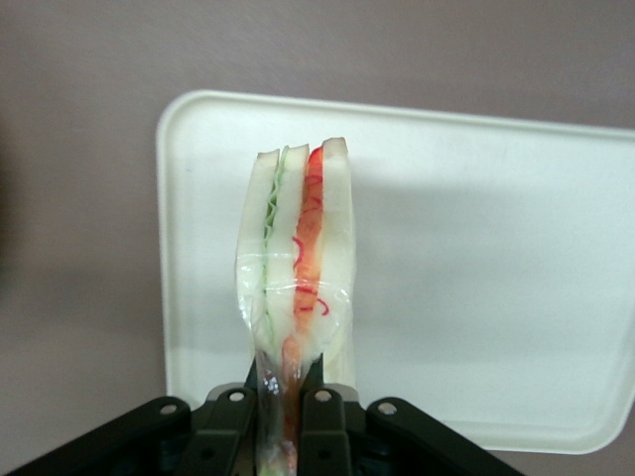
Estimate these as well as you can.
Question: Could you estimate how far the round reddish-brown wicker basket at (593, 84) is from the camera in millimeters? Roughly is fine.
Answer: No round reddish-brown wicker basket in this image.

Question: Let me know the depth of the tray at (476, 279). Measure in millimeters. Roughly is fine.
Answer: 290mm.

